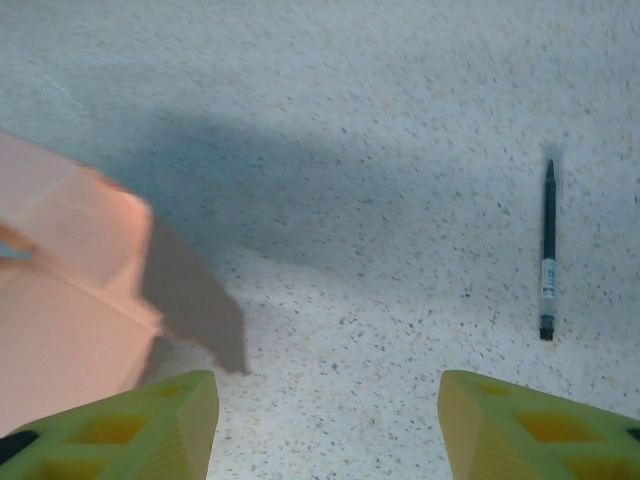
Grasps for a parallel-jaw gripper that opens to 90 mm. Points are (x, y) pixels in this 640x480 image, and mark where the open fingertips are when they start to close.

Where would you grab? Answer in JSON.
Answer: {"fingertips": [[522, 285], [574, 292]]}

